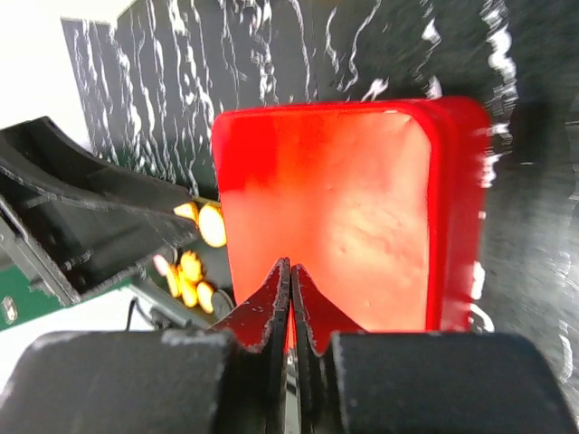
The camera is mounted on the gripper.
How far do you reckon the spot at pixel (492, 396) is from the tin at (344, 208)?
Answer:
Approx. 0.172 m.
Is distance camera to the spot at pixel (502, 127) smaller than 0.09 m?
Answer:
No.
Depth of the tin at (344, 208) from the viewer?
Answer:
Approx. 0.201 m.
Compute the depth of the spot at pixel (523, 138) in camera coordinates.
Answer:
Approx. 0.191 m.
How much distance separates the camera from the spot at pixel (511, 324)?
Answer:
Approx. 0.221 m.
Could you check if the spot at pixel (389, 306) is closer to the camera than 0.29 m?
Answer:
Yes.
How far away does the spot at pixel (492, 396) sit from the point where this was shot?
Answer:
Approx. 0.030 m.
